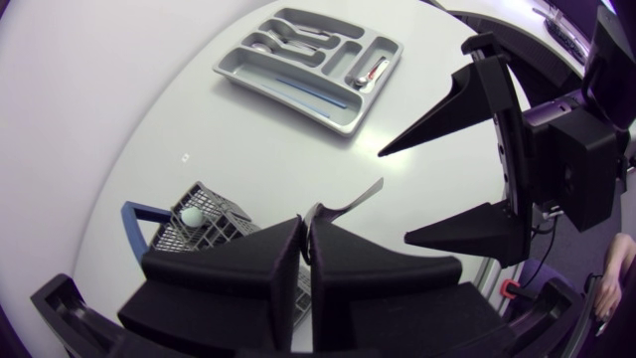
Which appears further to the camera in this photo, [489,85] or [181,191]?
[181,191]

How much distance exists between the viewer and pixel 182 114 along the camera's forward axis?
500mm

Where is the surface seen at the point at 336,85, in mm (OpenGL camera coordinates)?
(52, 146, -406)

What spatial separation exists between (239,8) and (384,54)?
0.555 metres

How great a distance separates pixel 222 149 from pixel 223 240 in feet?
0.767

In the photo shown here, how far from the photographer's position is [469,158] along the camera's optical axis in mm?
351

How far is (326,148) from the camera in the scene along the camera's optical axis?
403mm

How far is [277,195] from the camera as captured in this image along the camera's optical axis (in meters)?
0.383

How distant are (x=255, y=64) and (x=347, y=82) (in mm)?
234

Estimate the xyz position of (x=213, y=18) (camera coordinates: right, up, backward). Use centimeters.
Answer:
(-31.7, 47.7, -58.8)

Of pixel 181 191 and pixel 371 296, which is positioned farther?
pixel 181 191

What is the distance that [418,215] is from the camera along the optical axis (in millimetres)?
333

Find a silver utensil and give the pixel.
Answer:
[358,199]

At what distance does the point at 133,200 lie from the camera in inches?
17.00

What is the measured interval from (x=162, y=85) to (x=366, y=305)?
2.451 ft

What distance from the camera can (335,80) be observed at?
0.408 m

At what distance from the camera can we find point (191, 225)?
237mm

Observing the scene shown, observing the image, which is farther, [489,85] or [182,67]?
[182,67]
